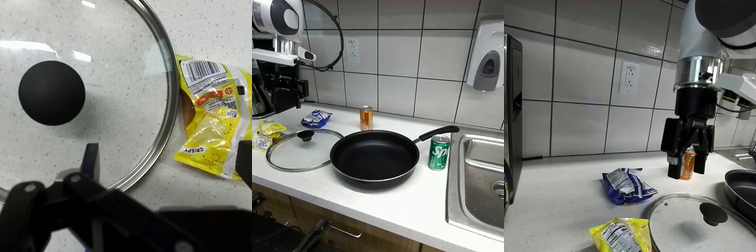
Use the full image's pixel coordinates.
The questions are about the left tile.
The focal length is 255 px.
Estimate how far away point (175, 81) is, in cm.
30.0
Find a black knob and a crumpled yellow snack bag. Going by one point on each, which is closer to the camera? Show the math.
Black knob: pixel (52, 93), depth ≈ 22.7 cm
Crumpled yellow snack bag: pixel (219, 115), depth ≈ 27.9 cm
Compare the depths: 22.7 < 27.9
Answer: black knob
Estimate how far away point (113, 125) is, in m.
0.308
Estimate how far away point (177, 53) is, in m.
0.309
